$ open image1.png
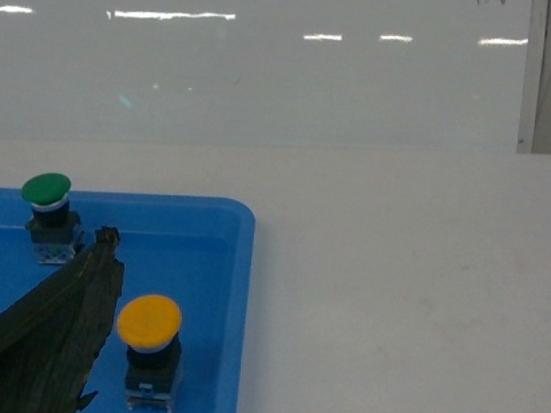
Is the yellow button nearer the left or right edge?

left

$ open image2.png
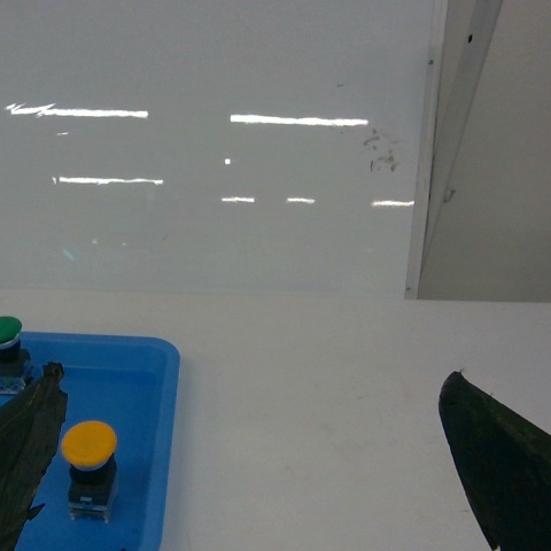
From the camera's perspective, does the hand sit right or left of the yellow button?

right

